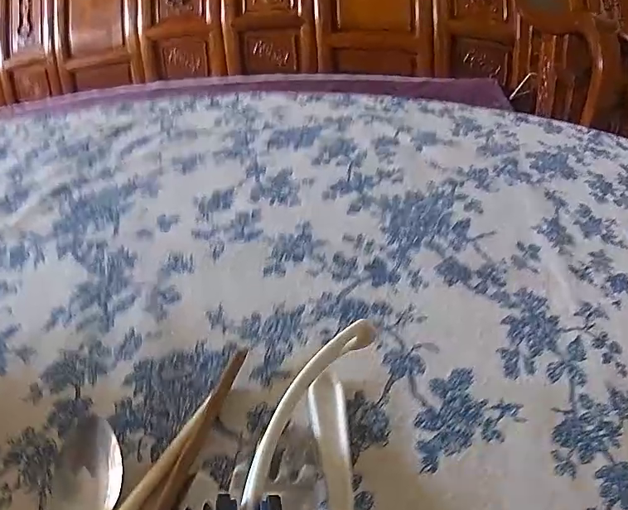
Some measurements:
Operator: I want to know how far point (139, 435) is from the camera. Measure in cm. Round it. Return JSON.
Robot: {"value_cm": 18}
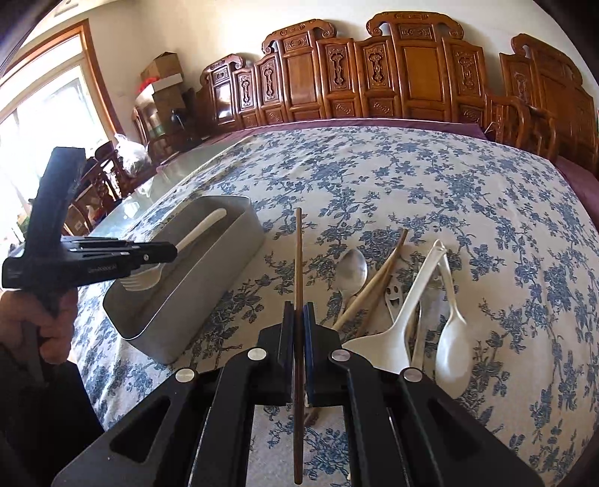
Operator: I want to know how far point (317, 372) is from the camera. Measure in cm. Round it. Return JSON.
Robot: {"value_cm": 7}
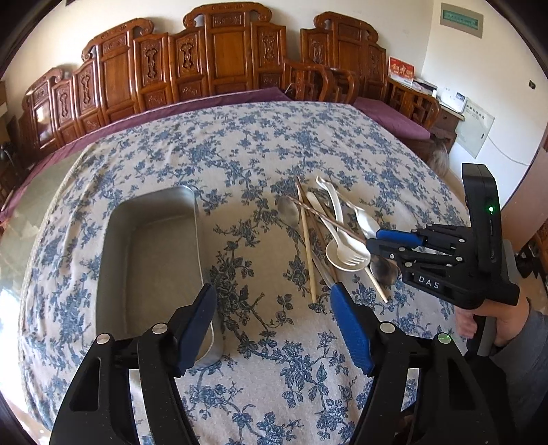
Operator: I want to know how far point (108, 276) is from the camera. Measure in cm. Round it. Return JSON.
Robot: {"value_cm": 18}
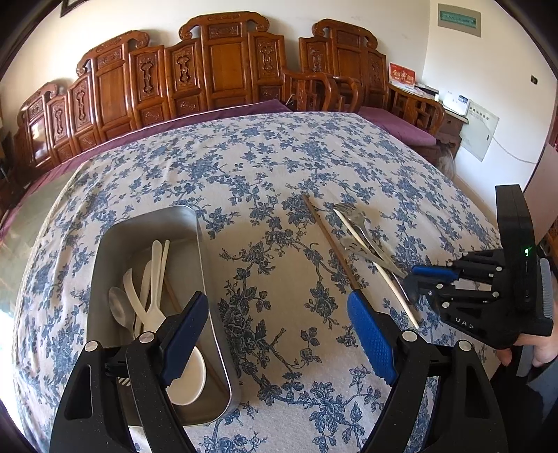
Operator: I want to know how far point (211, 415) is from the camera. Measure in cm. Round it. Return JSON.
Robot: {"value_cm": 13}
